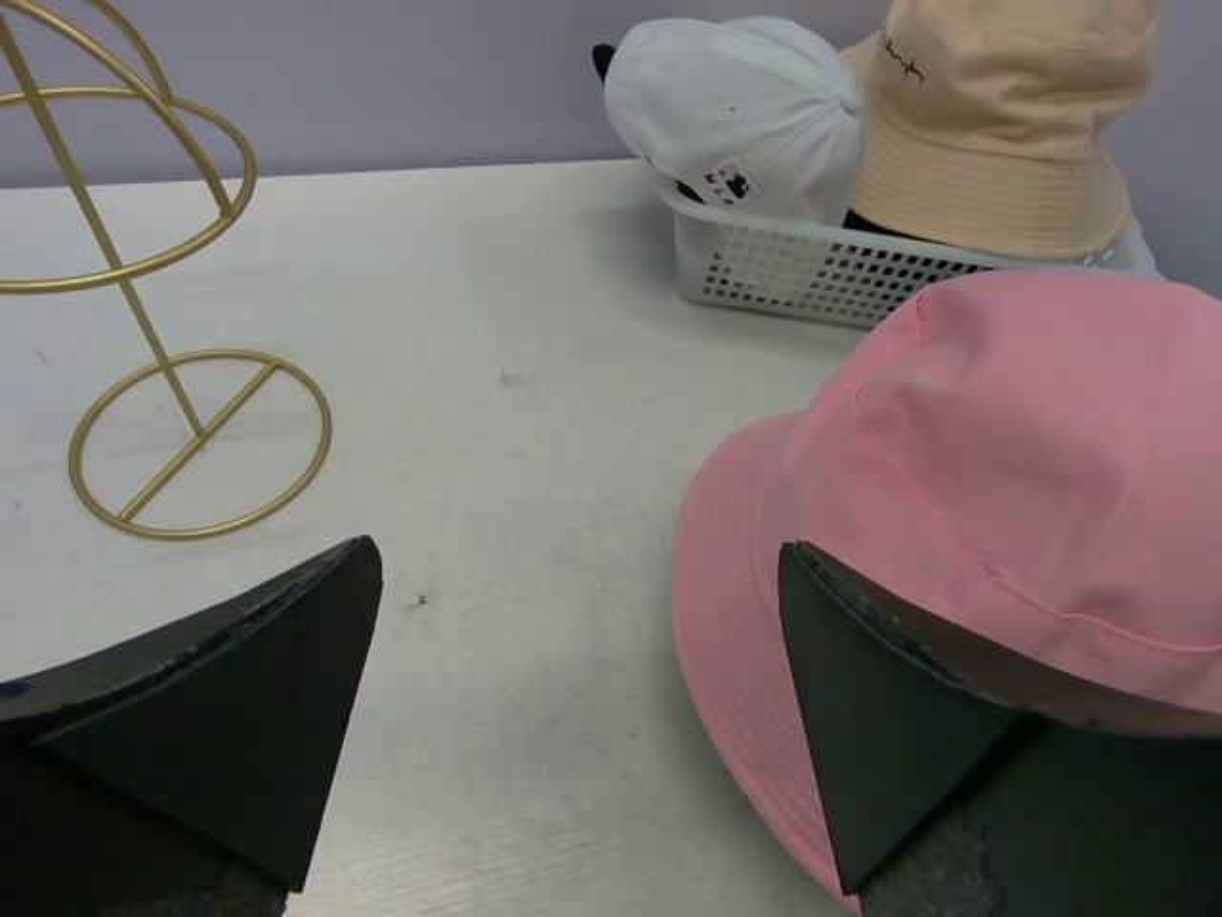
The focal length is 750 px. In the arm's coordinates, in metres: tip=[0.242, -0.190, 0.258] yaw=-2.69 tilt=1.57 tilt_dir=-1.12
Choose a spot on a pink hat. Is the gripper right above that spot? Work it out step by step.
Pink hat: at (1007, 459)
Going straight down, the gripper lands at: (524, 846)
Error right in the picture ~ 0.117 m
Error up in the picture ~ 0.052 m
Picture right, in the arm's axes = (cos(yaw), sin(yaw)) = (cos(-2.69), sin(-2.69)) = (-0.900, -0.436)
Picture up, in the arm's axes = (-sin(yaw), cos(yaw)) = (0.436, -0.900)
Move = error right * picture right + error up * picture up = 0.117 * (-0.900, -0.436) + 0.052 * (0.436, -0.900) = (-0.083, -0.098) m
New position = tip + move = (0.242, -0.190) + (-0.083, -0.098) = (0.159, -0.288) m
Distance to move = sqrt((-0.083)**2 + (-0.098)**2) = 0.128 m
Lined up (within 0.02 m)? 0.128 >= 0.02, so no
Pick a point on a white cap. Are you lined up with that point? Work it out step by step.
White cap: at (745, 106)
Going straight down, the gripper lands at: (524, 846)
Error right in the picture ~ 0.089 m
Error up in the picture ~ 0.362 m
Picture right, in the arm's axes = (cos(yaw), sin(yaw)) = (cos(-2.69), sin(-2.69)) = (-0.900, -0.436)
Picture up, in the arm's axes = (-sin(yaw), cos(yaw)) = (0.436, -0.900)
Move = error right * picture right + error up * picture up = 0.089 * (-0.900, -0.436) + 0.362 * (0.436, -0.900) = (0.078, -0.365) m
New position = tip + move = (0.242, -0.190) + (0.078, -0.365) = (0.320, -0.555) m
Distance to move = sqrt(0.078**2 + (-0.365)**2) = 0.373 m
Lined up (within 0.02 m)? 0.373 >= 0.02, so no
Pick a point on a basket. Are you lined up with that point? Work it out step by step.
Basket: at (795, 268)
Going straight down, the gripper lands at: (524, 846)
Error right in the picture ~ 0.154 m
Error up in the picture ~ 0.360 m
Picture right, in the arm's axes = (cos(yaw), sin(yaw)) = (cos(-2.69), sin(-2.69)) = (-0.900, -0.436)
Picture up, in the arm's axes = (-sin(yaw), cos(yaw)) = (0.436, -0.900)
Move = error right * picture right + error up * picture up = 0.154 * (-0.900, -0.436) + 0.360 * (0.436, -0.900) = (0.018, -0.391) m
New position = tip + move = (0.242, -0.190) + (0.018, -0.391) = (0.260, -0.581) m
Distance to move = sqrt(0.018**2 + (-0.391)**2) = 0.391 m
Lined up (within 0.02 m)? 0.391 >= 0.02, so no
